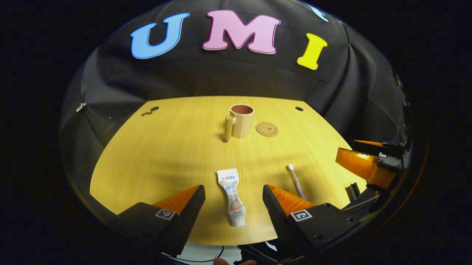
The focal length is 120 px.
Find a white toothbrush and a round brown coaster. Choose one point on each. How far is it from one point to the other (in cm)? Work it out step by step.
White toothbrush: pixel (290, 166), depth ≈ 29.1 cm
Round brown coaster: pixel (266, 128), depth ≈ 44.1 cm
Offset in the image plane ≈ 13.2 cm
Depth offset = 44.1 - 29.1 = 15.0 cm
Straight-line distance = sqrt(offset in the image plane^2 + depth offset^2) = sqrt(13.2^2 + 15.0^2) = 20.0 cm
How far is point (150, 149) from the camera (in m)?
0.310
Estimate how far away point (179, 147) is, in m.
0.335
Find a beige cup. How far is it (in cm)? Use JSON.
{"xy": [238, 122], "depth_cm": 34.3}
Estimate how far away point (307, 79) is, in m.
0.564
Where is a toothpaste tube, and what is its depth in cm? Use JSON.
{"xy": [228, 177], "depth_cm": 23.6}
